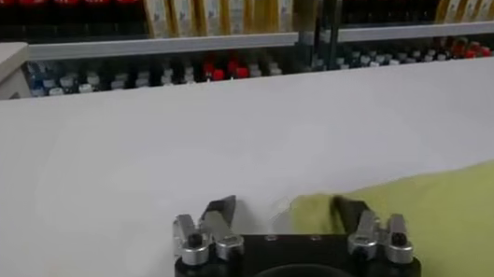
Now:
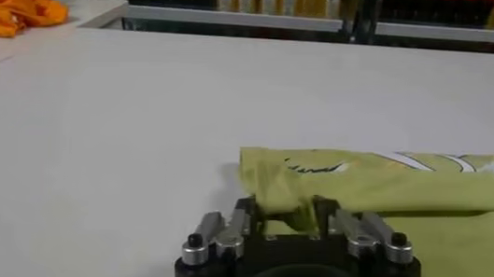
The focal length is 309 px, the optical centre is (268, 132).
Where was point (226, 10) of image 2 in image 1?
[162, 37]
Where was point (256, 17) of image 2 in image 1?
[199, 40]
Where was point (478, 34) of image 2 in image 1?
[430, 30]
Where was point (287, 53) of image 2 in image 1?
[288, 98]
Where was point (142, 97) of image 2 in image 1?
[102, 253]
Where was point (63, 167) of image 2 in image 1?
out of view
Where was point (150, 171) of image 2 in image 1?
out of view
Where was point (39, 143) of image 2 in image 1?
out of view
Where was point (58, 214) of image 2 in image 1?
out of view
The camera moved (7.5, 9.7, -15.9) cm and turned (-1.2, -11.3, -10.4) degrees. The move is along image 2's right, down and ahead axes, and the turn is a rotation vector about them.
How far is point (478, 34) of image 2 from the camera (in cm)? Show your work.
In image 1: (430, 30)
Lens distortion: small
Corrected for the turn = (430, 30) rotated by (1.2, 11.3, 10.4) degrees = (539, 49)
Shift in x = 539 - 478 = 61 px
Pixels from centre = 539 - 268 = 271 px
Depth = (focal length * move right - pixels from centre * move ahead) / shift = (309 * 7.5 - 271 * (-15.9)) / 61 = (2317.5 - (-4308.9)) / 61 = 6626.4 / 61 = 108.6 cm
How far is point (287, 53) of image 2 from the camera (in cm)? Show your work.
In image 1: (288, 98)
Lens distortion: small
Corrected for the turn = (288, 98) rotated by (1.2, 11.3, 10.4) degrees = (357, 100)
Shift in x = 357 - 287 = 70 px
Pixels from centre = 357 - 268 = 89 px
Depth = (focal length * move right - pixels from centre * move ahead) / shift = (309 * 7.5 - 89 * (-15.9)) / 70 = (2317.5 - (-1415.1)) / 70 = 3732.6 / 70 = 53.3 cm
